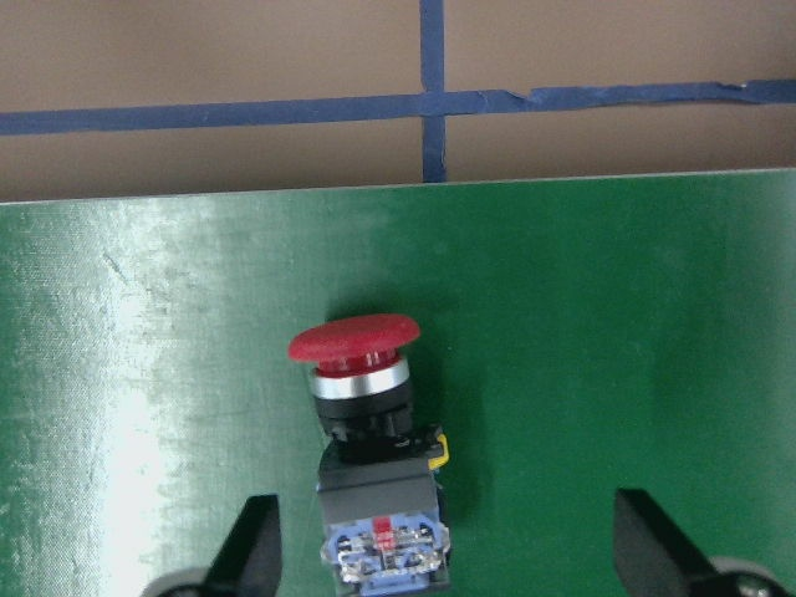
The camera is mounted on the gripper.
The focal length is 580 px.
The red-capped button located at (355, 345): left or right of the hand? left
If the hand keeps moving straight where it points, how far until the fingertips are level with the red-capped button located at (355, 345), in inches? roughly 0.4 inches
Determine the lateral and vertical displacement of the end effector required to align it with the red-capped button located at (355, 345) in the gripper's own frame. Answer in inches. left: 1.0 inches and up: 1.7 inches
